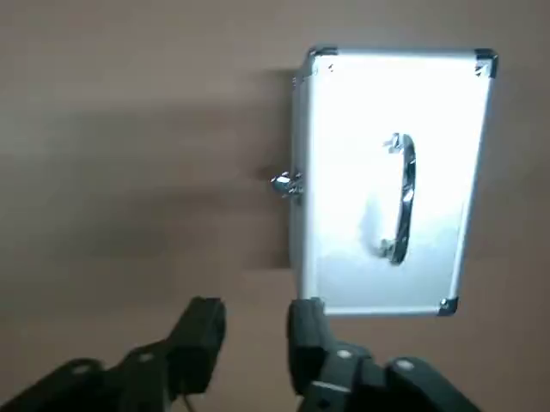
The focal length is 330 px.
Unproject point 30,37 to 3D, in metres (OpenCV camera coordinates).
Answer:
(-0.287, -0.201, 0.384)

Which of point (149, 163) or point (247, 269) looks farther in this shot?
point (247, 269)

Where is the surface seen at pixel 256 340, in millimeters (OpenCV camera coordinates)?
(-32, 198, 500)

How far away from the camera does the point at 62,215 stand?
0.439 m

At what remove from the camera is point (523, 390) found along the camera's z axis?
546 mm

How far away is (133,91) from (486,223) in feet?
1.655

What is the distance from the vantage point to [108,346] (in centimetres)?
49.4

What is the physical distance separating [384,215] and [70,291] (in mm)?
439

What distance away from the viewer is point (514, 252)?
482mm

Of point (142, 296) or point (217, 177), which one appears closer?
point (217, 177)

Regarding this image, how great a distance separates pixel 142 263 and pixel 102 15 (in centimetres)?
31.2

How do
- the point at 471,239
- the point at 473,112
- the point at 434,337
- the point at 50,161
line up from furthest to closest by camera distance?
the point at 434,337 → the point at 471,239 → the point at 50,161 → the point at 473,112

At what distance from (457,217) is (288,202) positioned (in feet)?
0.674

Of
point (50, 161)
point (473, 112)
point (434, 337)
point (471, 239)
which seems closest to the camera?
point (473, 112)

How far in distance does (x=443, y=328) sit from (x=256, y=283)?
0.976ft

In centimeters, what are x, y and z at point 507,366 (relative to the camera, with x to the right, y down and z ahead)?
(37.1, 25.5, 53.3)

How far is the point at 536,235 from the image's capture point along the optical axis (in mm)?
476

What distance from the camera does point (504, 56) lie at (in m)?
0.412

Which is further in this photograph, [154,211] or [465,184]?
[154,211]

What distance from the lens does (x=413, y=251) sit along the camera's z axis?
32.3 cm

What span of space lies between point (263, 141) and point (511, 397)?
58.5cm

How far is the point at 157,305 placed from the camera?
48.0cm

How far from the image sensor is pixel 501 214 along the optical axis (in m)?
0.465
